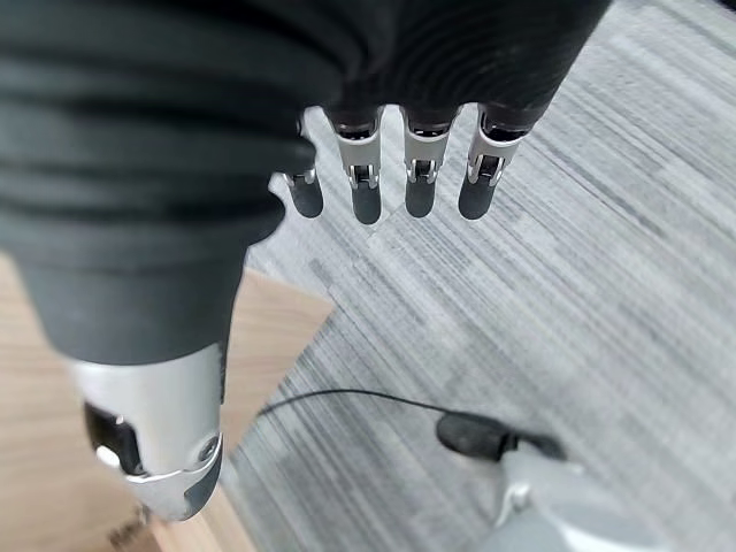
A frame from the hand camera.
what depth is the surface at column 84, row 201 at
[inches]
2.0 inches
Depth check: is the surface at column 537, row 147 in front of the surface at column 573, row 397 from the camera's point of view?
nope
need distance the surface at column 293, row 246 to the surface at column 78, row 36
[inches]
28.7 inches
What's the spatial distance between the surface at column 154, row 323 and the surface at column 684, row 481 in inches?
27.1 inches
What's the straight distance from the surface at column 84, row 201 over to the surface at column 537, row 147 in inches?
28.5 inches
